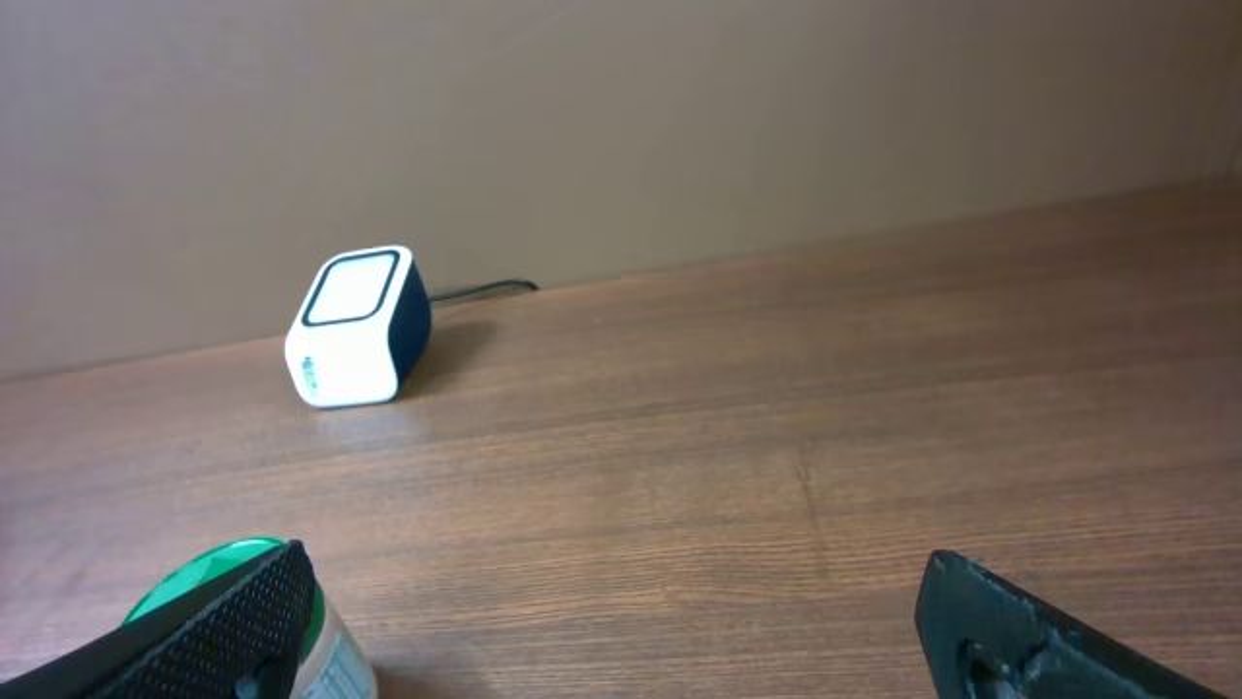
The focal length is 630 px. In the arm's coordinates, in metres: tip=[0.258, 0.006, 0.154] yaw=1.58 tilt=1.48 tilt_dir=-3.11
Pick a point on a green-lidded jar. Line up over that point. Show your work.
Green-lidded jar: at (334, 668)
Going straight down, the gripper lands: below the picture
Offset right in the picture ≈ -0.125 m
Offset up in the picture ≈ 0.072 m
Picture right, in the arm's axes = (cos(yaw), sin(yaw)) = (cos(1.58), sin(1.58)) = (-0.009, 1.000)
Picture up, in the arm's axes = (-sin(yaw), cos(yaw)) = (-1.000, -0.009)
Move = offset right × picture right + offset up × picture up = -0.125 × (-0.009, 1.000) + 0.072 × (-1.000, -0.009) = (-0.071, -0.126) m
New position = tip + move = (0.258, 0.006) + (-0.071, -0.126) = (0.187, -0.120) m
Length of the move = √((-0.071)² + (-0.126)²) = 0.145 m
Lined up to begin with (within 0.02 m)? 0.145 ≥ 0.02, so no
